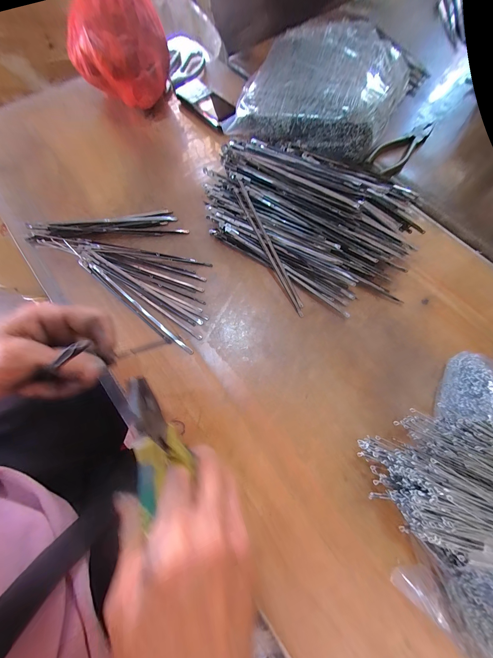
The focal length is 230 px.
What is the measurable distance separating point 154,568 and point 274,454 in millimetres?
140

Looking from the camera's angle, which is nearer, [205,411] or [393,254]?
[205,411]

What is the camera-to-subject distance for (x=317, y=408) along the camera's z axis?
0.838 feet

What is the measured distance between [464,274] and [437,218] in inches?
3.71

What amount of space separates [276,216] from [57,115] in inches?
25.85

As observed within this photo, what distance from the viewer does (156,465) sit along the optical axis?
16.3 centimetres

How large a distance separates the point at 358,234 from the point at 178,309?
9.66 inches

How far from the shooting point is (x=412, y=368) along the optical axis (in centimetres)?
27.2

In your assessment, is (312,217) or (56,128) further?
(56,128)

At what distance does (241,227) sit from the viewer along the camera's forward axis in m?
0.310

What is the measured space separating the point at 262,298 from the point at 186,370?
12.7 cm

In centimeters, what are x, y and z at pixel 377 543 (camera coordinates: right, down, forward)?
(12.0, 19.7, 21.4)

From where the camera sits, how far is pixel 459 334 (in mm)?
287

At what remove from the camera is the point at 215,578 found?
12.5cm

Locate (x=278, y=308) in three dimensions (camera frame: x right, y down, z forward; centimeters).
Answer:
(4.0, -2.6, 29.3)

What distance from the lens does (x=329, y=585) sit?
20.6 centimetres

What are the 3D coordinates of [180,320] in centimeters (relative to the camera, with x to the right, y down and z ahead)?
(-8.1, -1.0, 28.7)

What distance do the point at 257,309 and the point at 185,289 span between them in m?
0.096

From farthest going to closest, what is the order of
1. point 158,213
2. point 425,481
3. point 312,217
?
point 158,213 → point 312,217 → point 425,481

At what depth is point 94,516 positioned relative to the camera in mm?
274

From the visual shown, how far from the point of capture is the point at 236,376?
0.875 ft

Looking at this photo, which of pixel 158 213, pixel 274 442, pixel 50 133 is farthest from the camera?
pixel 50 133

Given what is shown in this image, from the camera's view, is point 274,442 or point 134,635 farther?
point 274,442
